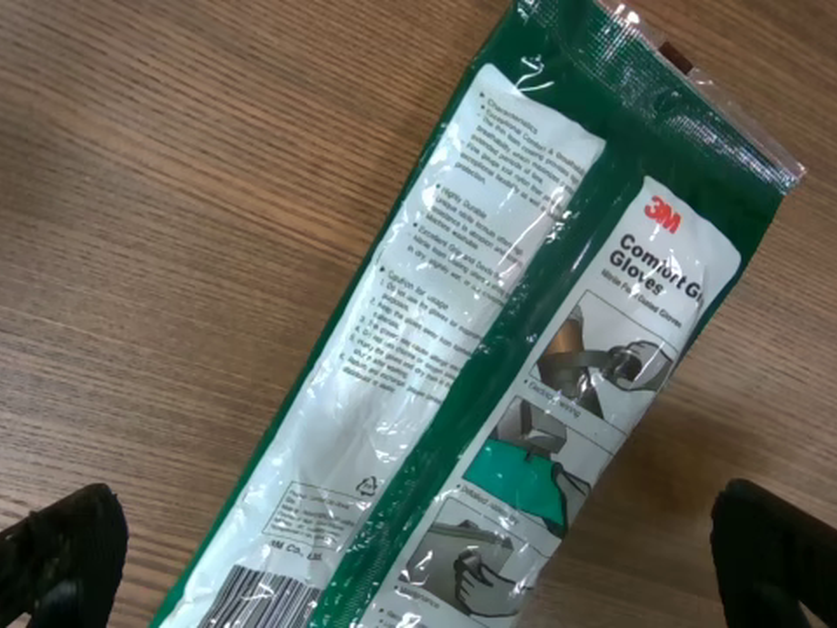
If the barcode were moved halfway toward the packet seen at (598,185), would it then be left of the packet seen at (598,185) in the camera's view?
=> Yes
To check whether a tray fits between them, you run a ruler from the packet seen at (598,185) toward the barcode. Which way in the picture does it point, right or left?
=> Left
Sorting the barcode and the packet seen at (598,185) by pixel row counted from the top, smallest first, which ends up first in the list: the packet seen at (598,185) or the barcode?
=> The packet
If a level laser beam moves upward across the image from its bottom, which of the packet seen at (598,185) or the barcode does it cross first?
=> The barcode
